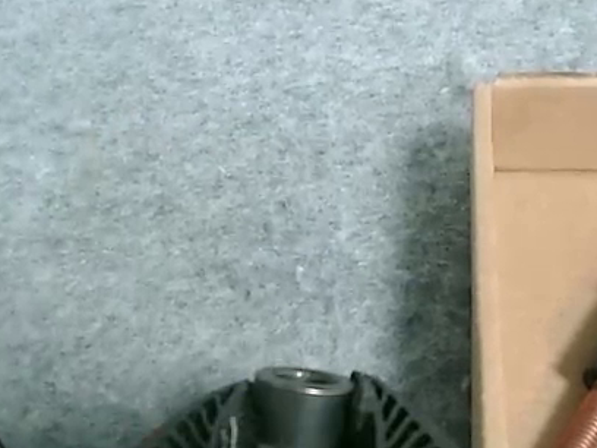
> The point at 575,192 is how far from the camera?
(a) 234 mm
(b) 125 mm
(a) 234 mm
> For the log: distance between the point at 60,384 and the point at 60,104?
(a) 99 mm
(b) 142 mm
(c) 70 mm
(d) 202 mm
(b) 142 mm
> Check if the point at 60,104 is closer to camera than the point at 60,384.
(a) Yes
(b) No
(b) No
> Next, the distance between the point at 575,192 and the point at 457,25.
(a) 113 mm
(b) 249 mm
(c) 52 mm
(a) 113 mm
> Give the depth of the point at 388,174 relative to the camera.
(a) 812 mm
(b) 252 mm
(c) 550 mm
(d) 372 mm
(b) 252 mm
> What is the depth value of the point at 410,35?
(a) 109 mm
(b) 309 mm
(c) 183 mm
(b) 309 mm
